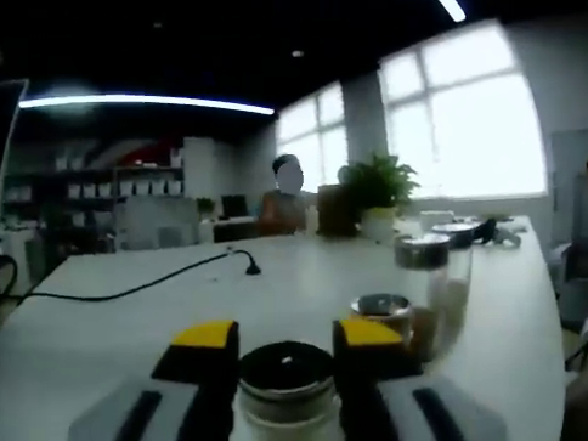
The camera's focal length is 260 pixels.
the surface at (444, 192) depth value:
2.28m.
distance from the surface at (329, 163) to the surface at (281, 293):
3.41m.
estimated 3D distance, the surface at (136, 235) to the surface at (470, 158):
2.77m.
